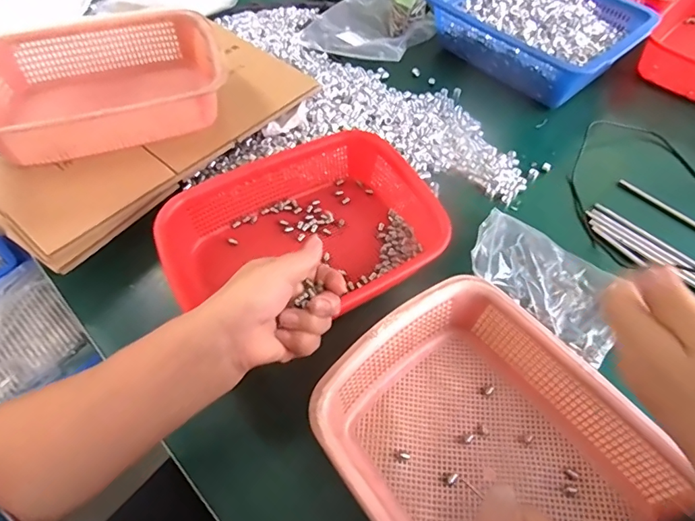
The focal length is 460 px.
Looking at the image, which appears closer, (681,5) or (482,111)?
(482,111)

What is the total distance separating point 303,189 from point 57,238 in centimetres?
28.0

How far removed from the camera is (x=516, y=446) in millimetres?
439

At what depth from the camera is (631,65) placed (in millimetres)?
781

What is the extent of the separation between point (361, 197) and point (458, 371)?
0.820 feet

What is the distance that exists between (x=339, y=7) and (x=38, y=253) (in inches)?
26.19

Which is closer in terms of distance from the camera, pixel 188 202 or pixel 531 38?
pixel 188 202

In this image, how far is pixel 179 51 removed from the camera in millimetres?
681

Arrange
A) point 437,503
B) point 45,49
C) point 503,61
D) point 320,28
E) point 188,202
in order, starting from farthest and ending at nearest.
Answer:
1. point 320,28
2. point 503,61
3. point 45,49
4. point 188,202
5. point 437,503

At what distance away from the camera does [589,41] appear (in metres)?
0.688

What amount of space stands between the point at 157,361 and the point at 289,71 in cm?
51.2

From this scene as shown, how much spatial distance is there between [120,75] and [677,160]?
0.819 metres

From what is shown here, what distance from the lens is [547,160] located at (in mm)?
653

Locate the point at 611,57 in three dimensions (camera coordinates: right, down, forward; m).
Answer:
(0.371, -0.285, 0.625)

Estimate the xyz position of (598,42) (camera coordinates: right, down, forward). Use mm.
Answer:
(391, -339, 690)

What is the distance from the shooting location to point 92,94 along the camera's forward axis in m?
0.634

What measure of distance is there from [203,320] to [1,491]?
6.31 inches

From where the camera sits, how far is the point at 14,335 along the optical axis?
2.792 feet

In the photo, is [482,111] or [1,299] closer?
[482,111]

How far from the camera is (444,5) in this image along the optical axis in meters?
0.753

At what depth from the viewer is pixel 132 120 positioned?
0.520 m

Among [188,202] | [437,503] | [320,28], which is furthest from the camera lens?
[320,28]

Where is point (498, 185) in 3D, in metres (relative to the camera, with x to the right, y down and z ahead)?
(0.205, -0.102, 0.615)
